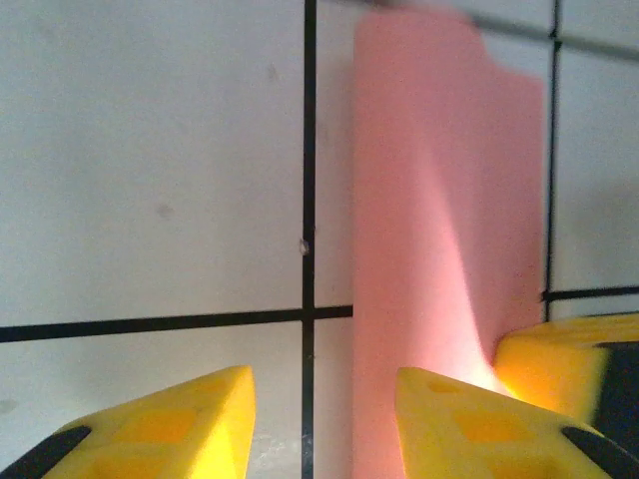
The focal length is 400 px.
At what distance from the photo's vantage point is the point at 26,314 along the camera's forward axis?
98 millimetres

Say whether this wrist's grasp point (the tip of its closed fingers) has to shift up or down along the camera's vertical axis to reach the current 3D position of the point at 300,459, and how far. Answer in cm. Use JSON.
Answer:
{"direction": "down", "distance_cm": 3.5}

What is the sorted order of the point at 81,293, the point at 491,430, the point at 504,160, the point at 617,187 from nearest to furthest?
the point at 491,430 < the point at 81,293 < the point at 504,160 < the point at 617,187

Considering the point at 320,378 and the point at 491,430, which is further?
the point at 320,378

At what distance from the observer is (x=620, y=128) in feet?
0.54

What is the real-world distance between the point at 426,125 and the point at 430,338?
2.91 inches

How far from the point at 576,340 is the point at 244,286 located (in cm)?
10.7

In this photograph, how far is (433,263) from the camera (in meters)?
0.14

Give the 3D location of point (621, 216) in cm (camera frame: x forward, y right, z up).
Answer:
(16.8, 13.1, 1.1)

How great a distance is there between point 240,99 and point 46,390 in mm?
93

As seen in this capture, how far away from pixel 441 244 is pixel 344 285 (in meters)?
0.04

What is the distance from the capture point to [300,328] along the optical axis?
12.2 centimetres

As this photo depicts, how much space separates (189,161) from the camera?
10.9 cm

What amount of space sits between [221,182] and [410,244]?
0.215 ft

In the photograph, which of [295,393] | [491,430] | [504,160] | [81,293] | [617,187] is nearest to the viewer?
[491,430]

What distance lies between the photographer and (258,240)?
117mm

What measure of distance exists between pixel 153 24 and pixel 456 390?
116mm

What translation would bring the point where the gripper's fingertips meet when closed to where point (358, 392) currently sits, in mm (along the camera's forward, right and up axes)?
(36, 12, -16)

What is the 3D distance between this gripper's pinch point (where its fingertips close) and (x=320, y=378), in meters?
0.03

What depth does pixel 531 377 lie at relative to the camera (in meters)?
0.13

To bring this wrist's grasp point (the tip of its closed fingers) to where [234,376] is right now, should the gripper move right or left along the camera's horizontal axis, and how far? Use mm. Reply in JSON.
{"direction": "left", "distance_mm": 19}

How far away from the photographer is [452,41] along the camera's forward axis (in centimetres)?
13.6

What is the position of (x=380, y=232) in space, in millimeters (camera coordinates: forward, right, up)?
(130, 21, 3)

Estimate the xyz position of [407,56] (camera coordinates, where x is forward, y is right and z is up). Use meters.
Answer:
(0.130, 0.030, 0.062)

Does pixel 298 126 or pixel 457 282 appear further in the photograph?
pixel 457 282

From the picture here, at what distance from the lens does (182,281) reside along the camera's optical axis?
0.361 ft

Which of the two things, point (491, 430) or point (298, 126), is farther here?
point (298, 126)
